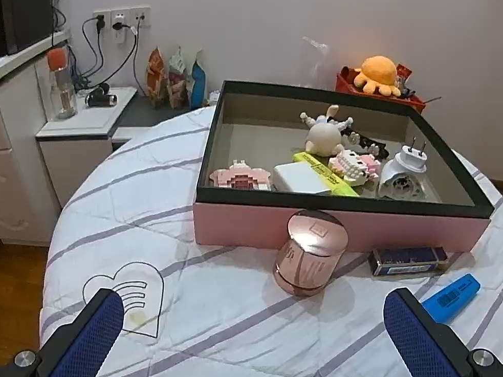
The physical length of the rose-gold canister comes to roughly 66mm.
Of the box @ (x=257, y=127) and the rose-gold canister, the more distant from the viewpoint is the box.
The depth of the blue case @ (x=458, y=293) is 221mm.
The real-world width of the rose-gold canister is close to 40mm.
